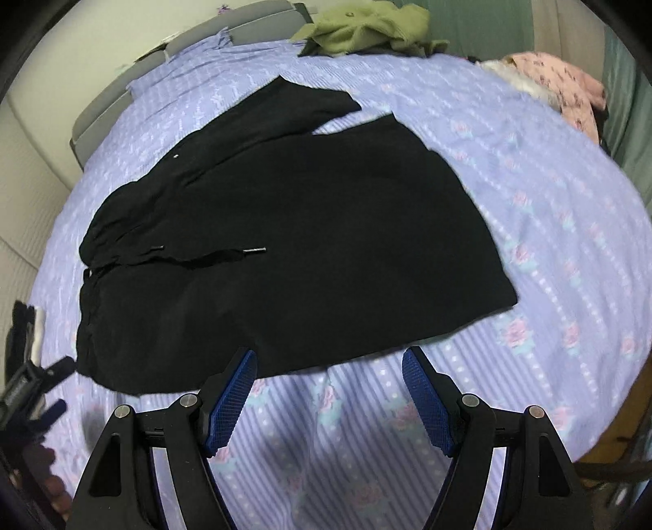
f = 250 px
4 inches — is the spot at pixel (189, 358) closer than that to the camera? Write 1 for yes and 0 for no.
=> 0
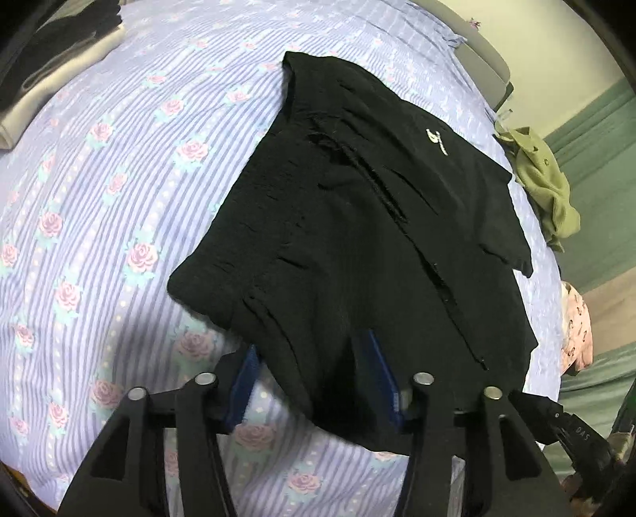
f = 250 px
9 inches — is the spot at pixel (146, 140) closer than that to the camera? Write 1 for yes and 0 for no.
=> 1
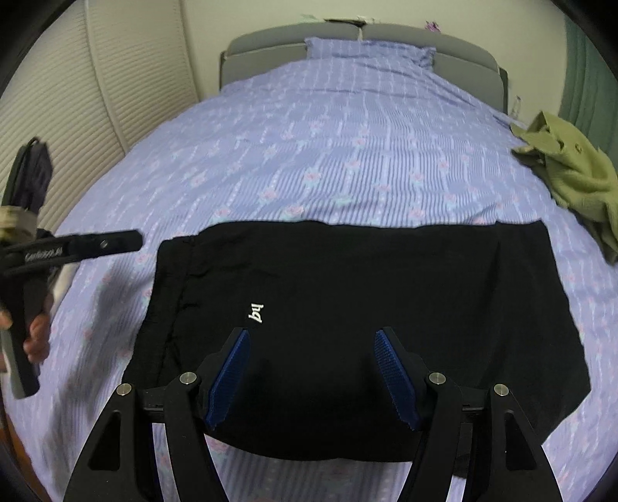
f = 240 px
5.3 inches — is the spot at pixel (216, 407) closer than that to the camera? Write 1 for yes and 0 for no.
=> 1
